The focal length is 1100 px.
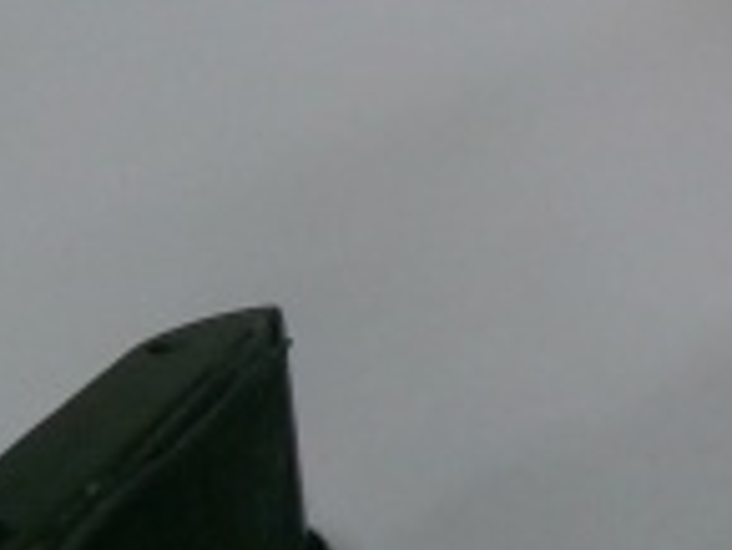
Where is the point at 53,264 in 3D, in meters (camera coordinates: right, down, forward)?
(-0.055, -0.002, 0.221)

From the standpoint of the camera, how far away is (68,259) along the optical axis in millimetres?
221

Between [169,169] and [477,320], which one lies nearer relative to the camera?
[477,320]

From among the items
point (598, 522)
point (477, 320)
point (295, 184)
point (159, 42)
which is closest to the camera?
point (598, 522)

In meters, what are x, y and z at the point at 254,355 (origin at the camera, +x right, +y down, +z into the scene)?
(-0.008, 0.006, 0.091)

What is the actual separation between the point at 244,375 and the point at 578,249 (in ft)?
0.40

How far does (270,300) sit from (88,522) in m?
0.14

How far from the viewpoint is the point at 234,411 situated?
0.09m

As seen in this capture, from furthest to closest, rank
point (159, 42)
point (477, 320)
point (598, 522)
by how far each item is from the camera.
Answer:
point (159, 42) → point (477, 320) → point (598, 522)

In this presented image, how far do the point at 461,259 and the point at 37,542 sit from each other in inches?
5.60

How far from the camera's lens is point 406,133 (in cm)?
22.3

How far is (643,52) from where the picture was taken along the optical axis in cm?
22.3

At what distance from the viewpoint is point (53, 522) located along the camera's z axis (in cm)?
7.0

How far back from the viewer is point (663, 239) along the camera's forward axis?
0.20 metres

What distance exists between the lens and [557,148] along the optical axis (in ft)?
0.70

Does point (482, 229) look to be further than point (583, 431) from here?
Yes

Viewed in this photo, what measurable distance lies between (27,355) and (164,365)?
0.13 meters

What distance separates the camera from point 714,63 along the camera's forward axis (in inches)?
8.62

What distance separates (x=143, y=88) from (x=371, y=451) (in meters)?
0.10

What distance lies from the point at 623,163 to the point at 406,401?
0.06 meters

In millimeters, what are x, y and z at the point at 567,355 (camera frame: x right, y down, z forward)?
(35, 14, 190)

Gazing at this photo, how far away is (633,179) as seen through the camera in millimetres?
207
